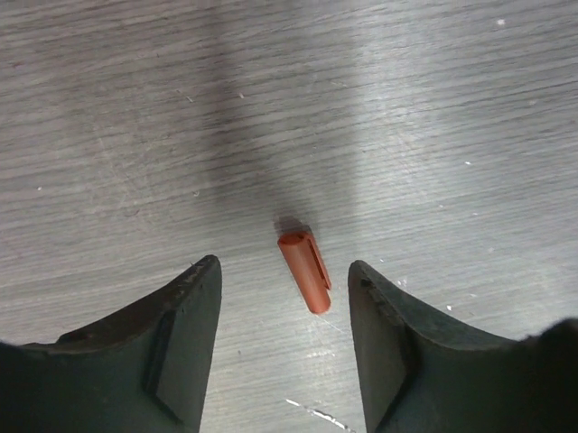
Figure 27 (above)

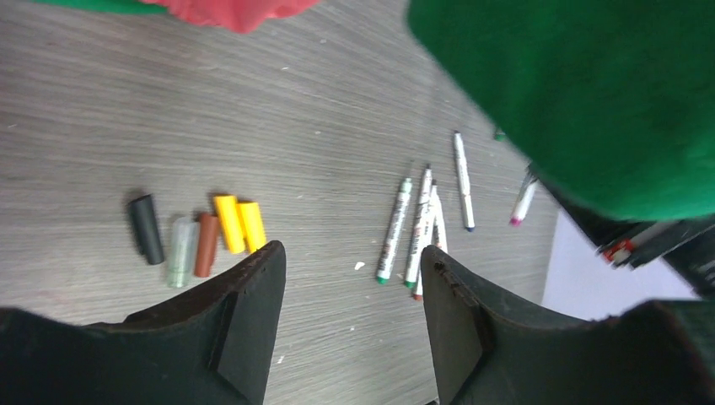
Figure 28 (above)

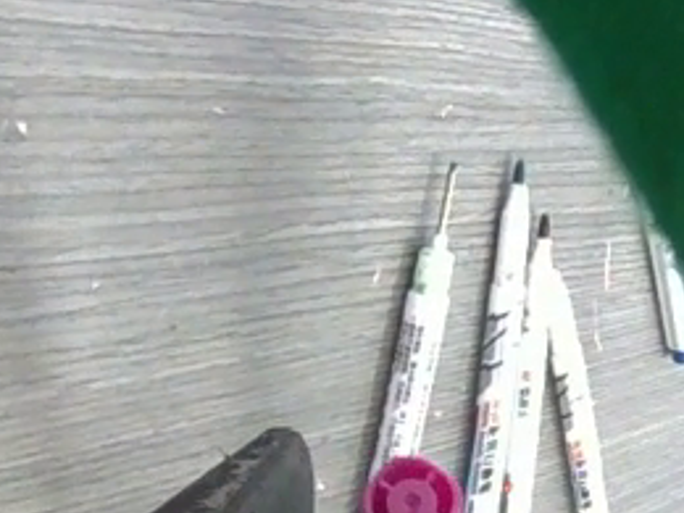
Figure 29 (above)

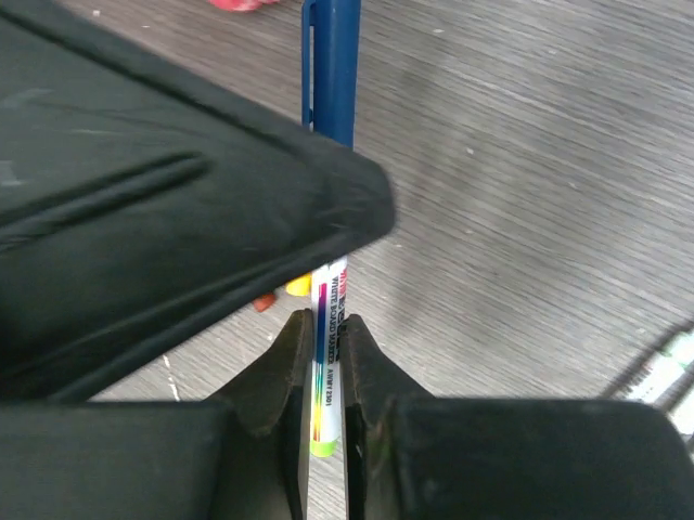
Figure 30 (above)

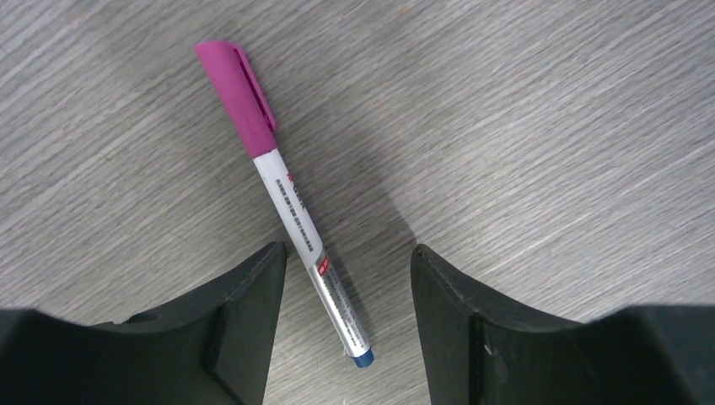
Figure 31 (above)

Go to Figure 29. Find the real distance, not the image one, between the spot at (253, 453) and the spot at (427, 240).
179 millimeters
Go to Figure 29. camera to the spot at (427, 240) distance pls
305 millimeters
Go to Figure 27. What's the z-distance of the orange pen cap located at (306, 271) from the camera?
166 millimeters
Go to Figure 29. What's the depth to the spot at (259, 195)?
265 millimeters
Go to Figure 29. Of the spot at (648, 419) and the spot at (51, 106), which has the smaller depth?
the spot at (51, 106)
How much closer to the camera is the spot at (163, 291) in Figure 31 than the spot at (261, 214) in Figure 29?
112 millimeters
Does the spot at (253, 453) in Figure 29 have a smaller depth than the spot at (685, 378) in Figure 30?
yes
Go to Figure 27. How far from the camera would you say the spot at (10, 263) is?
159 millimeters
